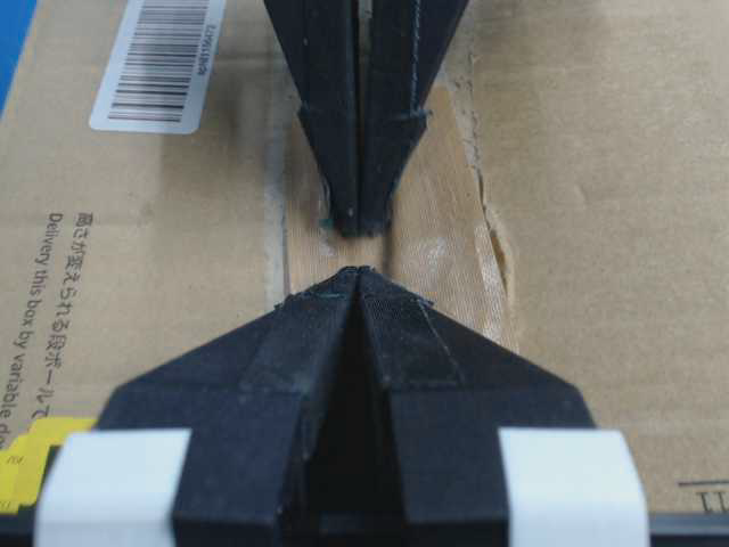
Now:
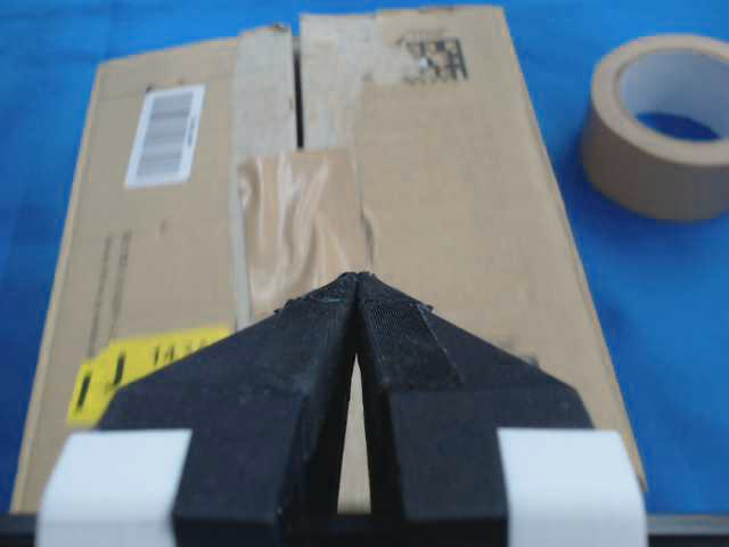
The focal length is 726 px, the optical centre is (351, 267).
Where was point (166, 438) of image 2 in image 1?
on the gripper
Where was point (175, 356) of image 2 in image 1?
hidden
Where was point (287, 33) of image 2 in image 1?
out of view
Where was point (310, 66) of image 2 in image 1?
out of view
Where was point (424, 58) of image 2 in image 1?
out of view
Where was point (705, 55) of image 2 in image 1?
out of view
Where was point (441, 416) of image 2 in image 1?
on the gripper
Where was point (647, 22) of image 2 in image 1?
out of view
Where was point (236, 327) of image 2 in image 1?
hidden
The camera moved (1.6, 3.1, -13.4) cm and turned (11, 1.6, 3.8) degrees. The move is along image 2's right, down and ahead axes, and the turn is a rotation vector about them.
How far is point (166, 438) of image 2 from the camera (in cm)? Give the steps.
In image 1: it moves with the camera, so can't triangulate
Estimated depth ≈ 6.8 cm
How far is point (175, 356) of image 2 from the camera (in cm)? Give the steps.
In image 1: hidden, so can't triangulate
Estimated depth ≈ 26.7 cm
